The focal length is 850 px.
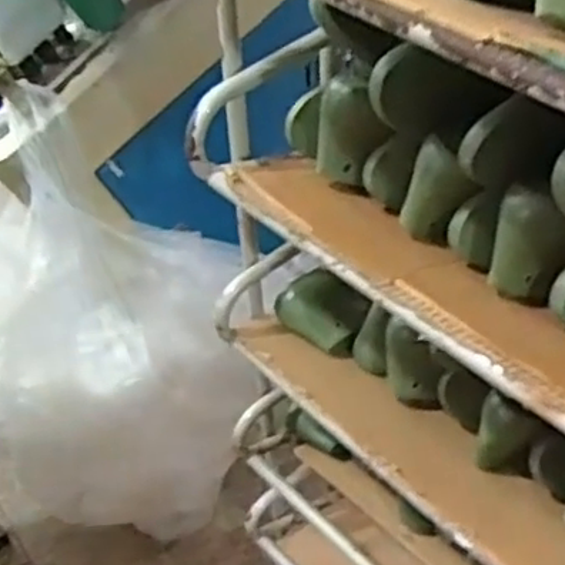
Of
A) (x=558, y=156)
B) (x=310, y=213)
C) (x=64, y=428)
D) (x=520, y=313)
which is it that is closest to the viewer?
(x=558, y=156)

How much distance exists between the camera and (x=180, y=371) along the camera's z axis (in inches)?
47.68

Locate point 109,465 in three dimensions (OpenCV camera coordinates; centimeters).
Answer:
(-26.4, 27.8, 125.8)

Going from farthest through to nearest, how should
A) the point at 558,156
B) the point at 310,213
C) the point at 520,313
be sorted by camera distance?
the point at 310,213 > the point at 520,313 > the point at 558,156

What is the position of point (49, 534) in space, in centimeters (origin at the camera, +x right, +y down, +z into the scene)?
(-41.4, 44.6, 144.9)

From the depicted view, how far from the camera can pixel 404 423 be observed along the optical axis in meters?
0.795

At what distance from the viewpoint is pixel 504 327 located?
24.99 inches

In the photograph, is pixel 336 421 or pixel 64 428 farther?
pixel 64 428

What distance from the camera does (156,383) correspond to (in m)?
1.198

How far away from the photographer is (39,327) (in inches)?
44.73

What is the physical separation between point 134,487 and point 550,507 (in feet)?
2.413

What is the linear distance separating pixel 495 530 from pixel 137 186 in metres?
0.746

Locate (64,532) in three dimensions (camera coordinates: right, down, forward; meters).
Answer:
(-0.385, 0.441, 1.444)

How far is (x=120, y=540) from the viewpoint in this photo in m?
1.426

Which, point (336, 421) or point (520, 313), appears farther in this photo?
point (336, 421)

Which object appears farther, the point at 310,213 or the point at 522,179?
the point at 310,213

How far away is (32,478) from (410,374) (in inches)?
26.49

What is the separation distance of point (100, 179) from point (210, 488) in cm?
52.9

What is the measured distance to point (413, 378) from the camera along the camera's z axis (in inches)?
31.37

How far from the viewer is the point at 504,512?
0.729 m

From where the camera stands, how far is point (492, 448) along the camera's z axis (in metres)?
0.740

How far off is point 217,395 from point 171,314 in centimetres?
16.1

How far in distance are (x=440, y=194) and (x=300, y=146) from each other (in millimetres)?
150
